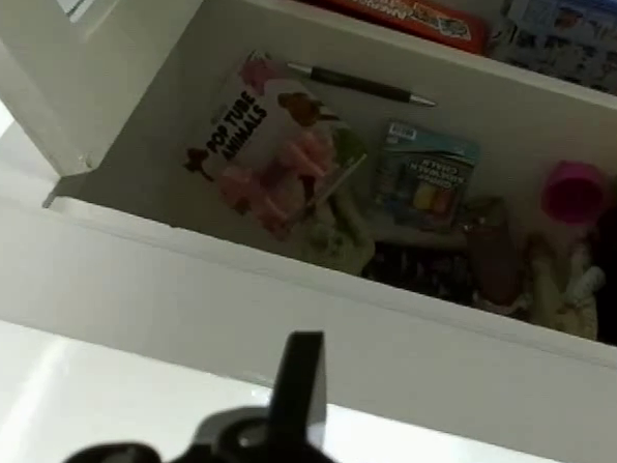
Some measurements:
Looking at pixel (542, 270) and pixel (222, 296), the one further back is pixel (542, 270).
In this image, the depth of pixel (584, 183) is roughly 669 millimeters.
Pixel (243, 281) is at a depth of 378 millimeters.
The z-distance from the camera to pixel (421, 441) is 347 millimeters.
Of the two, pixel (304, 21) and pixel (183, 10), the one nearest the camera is pixel (183, 10).
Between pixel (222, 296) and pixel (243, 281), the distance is 15 millimeters.
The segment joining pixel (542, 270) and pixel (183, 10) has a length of 427 millimeters.
